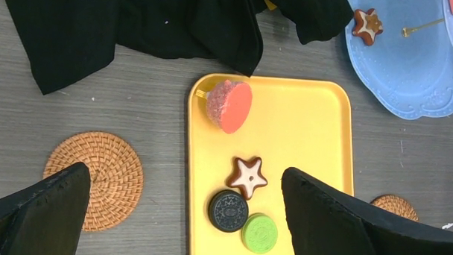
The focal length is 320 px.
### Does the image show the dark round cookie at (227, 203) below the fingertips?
Yes.

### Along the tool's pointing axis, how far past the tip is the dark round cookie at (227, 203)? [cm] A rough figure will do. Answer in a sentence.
The along-axis distance from the fingertips to the dark round cookie at (227, 203) works out to 9 cm.

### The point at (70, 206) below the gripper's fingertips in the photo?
Yes.

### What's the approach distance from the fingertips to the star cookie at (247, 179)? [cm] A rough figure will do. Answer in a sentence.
The approach depth from the fingertips to the star cookie at (247, 179) is about 11 cm.

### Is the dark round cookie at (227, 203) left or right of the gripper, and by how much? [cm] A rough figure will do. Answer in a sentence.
The left/right gap between the gripper fingers and the dark round cookie at (227, 203) measures 4 cm to the right.

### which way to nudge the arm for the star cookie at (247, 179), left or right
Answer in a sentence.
For alignment with the star cookie at (247, 179), the direction of travel is right.

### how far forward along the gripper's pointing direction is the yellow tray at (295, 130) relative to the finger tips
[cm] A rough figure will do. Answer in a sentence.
The axial distance from the jaws to the yellow tray is 18 cm.

